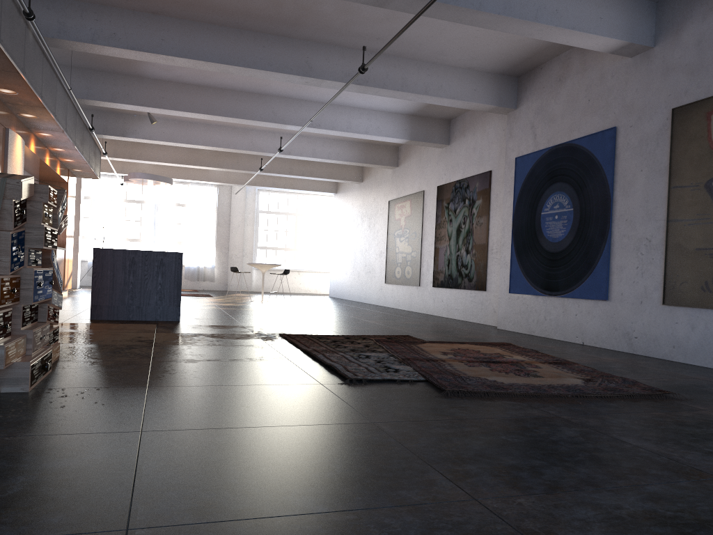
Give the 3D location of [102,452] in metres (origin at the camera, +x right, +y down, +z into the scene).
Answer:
(-1.11, 0.68, 2.44)

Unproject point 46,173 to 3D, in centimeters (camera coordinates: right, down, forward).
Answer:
(-643, -206, 1179)

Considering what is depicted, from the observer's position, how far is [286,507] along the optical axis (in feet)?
6.41

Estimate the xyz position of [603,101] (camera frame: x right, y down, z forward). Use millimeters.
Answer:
(2765, -2252, 7734)

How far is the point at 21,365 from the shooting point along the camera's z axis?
349 centimetres

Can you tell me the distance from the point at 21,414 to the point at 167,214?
1956 centimetres

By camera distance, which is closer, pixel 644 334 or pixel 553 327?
pixel 644 334

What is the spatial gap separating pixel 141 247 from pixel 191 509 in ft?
68.8

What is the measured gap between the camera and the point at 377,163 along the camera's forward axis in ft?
49.3

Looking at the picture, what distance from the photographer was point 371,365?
197 inches

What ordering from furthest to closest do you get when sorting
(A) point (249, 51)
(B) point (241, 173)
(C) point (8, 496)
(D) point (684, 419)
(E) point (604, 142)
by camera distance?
(B) point (241, 173) → (A) point (249, 51) → (E) point (604, 142) → (D) point (684, 419) → (C) point (8, 496)

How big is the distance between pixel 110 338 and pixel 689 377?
5.45 m

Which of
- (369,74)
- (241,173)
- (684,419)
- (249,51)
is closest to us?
(684,419)

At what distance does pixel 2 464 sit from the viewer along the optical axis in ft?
7.37

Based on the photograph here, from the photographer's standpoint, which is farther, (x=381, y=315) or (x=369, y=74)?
(x=381, y=315)

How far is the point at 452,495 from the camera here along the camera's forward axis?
2.13 m

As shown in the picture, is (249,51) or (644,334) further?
(249,51)

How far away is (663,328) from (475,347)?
2.03 metres

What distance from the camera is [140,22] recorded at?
25.7ft

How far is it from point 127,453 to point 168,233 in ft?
66.2

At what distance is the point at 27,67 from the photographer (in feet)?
22.2

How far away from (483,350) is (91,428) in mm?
4353

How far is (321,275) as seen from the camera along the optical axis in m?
23.5
